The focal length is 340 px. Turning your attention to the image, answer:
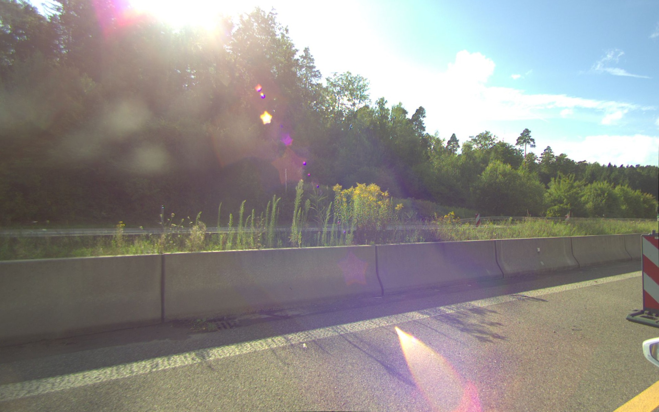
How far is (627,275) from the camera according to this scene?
5200mm

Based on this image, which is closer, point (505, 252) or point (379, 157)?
point (505, 252)

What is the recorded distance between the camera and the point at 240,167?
27.4 meters

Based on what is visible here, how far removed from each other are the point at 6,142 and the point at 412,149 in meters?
51.8

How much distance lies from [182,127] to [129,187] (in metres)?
7.03

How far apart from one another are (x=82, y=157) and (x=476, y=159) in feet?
249

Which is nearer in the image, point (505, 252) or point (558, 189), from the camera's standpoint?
point (505, 252)

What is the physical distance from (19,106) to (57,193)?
5.35 meters

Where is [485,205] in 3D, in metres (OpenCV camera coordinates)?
(19.49, -0.39, 43.01)

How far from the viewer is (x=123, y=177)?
76.0 feet

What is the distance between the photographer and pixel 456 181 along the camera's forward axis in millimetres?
56556

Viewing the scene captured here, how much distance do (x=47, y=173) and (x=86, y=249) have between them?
23409 mm

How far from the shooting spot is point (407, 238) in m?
6.96

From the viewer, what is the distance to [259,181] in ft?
93.3

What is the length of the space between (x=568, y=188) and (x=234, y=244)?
204 ft

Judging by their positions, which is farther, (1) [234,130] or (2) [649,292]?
(1) [234,130]

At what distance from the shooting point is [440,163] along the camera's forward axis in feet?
210

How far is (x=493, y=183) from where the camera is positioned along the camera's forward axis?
41847mm

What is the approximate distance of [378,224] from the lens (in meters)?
7.51

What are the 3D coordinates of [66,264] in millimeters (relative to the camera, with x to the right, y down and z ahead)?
(-3090, 623, 3937)

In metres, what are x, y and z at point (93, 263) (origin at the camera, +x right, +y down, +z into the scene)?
(-2.85, 0.64, 4.05)

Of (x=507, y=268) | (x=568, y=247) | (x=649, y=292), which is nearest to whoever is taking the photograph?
(x=649, y=292)

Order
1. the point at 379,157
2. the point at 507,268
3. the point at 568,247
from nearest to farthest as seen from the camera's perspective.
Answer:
the point at 507,268 → the point at 568,247 → the point at 379,157
